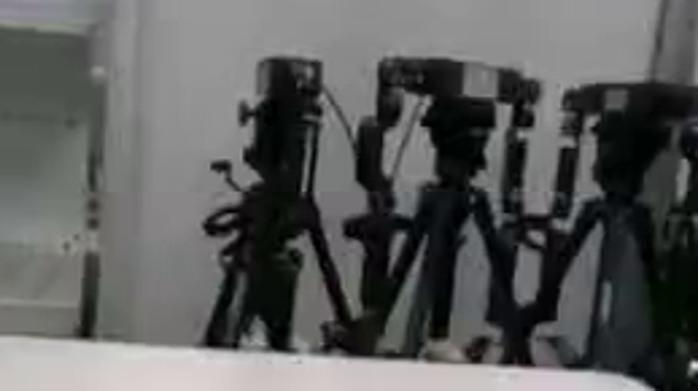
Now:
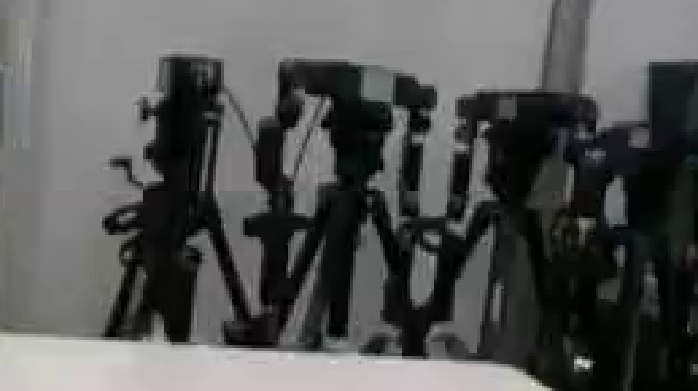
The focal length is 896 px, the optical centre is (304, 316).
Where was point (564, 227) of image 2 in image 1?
[678, 225]
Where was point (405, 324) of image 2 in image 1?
[508, 325]
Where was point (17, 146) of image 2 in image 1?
[120, 150]
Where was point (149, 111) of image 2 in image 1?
[248, 114]
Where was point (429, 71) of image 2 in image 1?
[533, 65]
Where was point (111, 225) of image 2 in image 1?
[212, 227]
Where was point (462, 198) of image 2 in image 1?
[568, 195]
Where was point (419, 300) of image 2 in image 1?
[523, 301]
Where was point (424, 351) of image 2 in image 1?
[527, 352]
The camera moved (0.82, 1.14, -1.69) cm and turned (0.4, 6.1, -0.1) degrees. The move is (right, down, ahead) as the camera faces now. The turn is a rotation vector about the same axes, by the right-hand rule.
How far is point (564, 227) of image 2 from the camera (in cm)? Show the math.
In image 1: (678, 225)
Lens distortion: small
With the camera's turn undone = (678, 225) rotated by (-0.4, -6.1, 0.1) degrees = (570, 235)
Parallax in y = 235 − 227 = 8 px, too small to triangulate
Depth ≈ 140.2 cm
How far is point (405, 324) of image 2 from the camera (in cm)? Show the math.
In image 1: (508, 325)
Lens distortion: small
With the camera's turn undone = (508, 325) rotated by (-0.4, -6.1, 0.1) degrees = (410, 331)
Parallax in y = 331 − 324 = 7 px, too small to triangulate
Depth ≈ 145.4 cm
